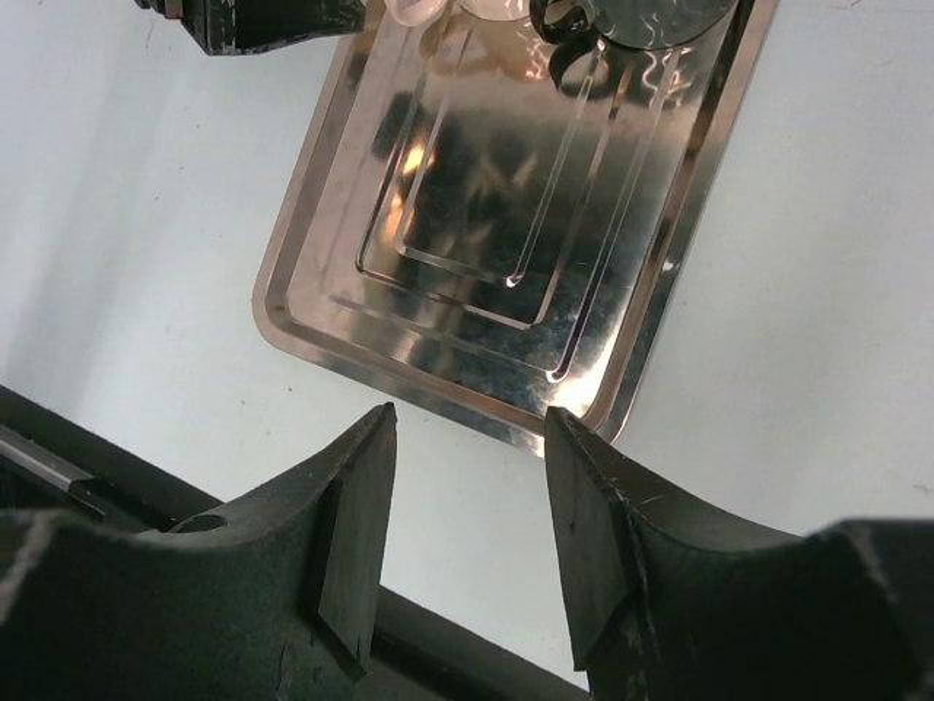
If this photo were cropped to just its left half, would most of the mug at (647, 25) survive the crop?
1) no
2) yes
1)
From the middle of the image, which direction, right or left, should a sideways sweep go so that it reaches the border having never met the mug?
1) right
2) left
2)
